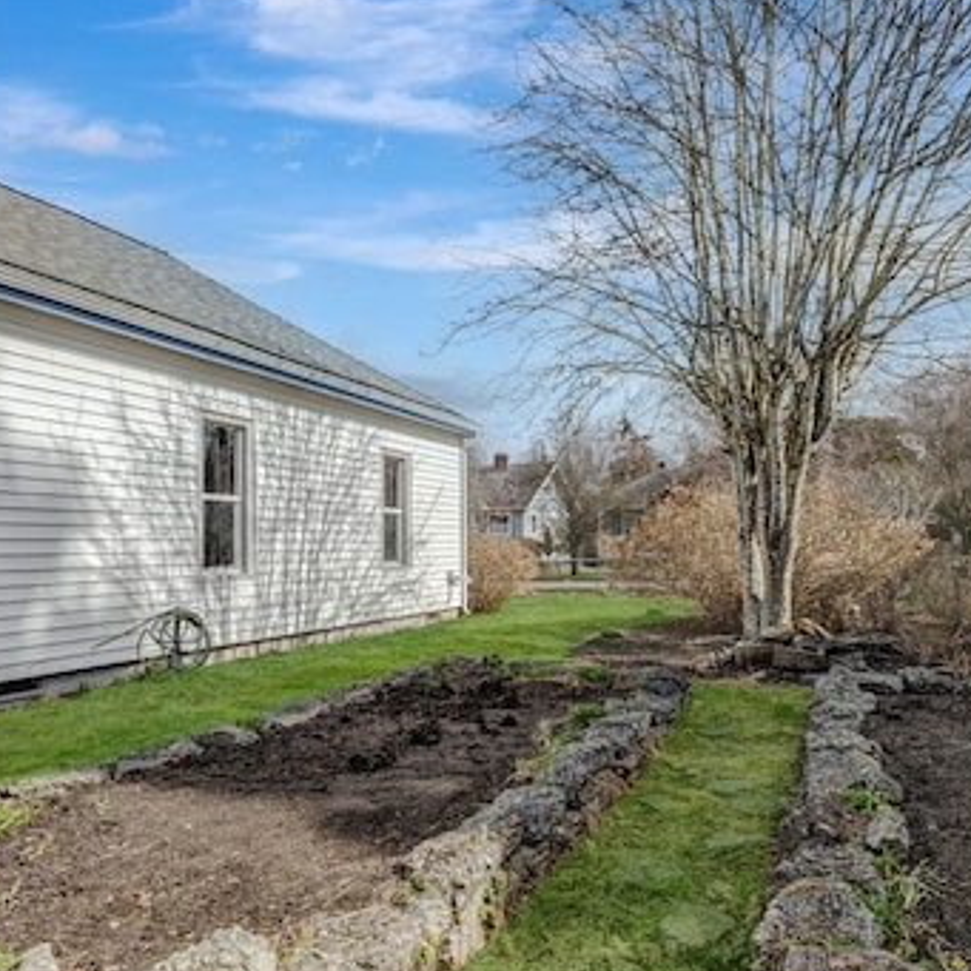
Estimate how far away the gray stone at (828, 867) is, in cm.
295.8
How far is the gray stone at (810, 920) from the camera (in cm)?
249.3
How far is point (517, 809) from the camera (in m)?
3.49
